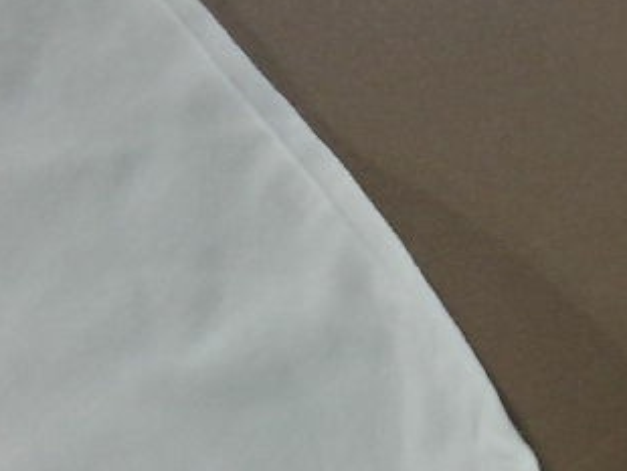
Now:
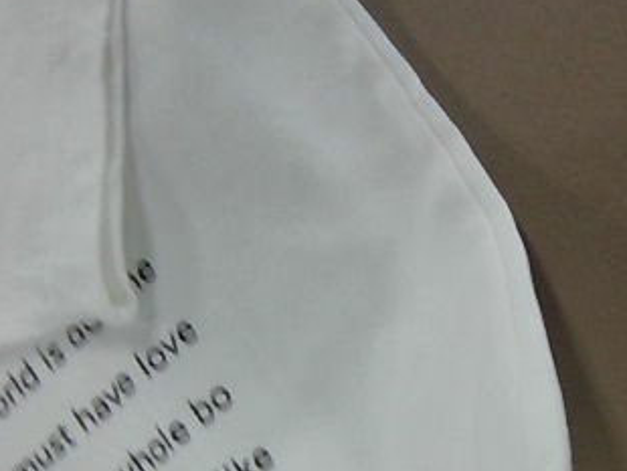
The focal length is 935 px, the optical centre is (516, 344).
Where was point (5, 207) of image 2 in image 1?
out of view
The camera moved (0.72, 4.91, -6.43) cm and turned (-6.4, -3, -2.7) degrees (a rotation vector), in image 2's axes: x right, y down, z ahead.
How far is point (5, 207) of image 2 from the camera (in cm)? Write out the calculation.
Same point in image 1: out of view, so can't triangulate
Estimated depth ≈ 29.2 cm
